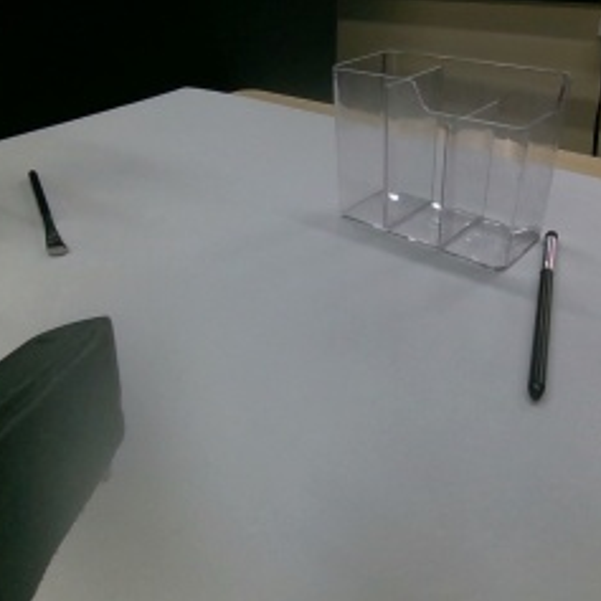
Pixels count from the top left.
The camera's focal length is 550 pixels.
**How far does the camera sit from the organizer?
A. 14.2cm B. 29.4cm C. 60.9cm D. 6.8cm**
B

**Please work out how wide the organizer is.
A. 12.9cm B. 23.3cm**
A

